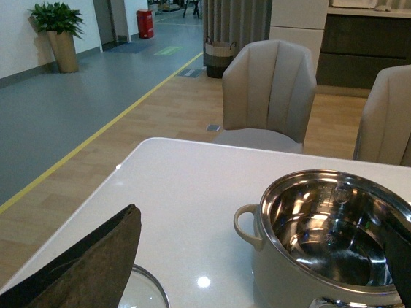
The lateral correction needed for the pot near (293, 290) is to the right.
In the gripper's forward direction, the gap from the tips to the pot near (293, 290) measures 0.144 meters.
